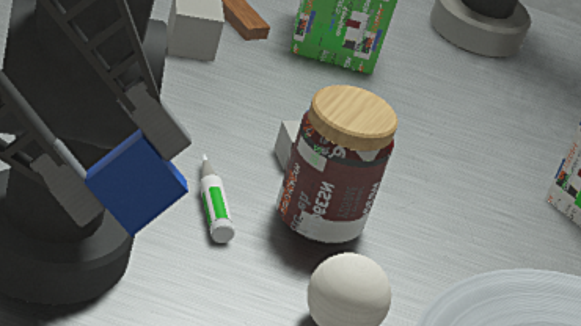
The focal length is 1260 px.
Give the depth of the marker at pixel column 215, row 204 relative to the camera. 905 mm
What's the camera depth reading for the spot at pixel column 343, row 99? 898 mm
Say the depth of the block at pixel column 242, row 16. 1142 mm
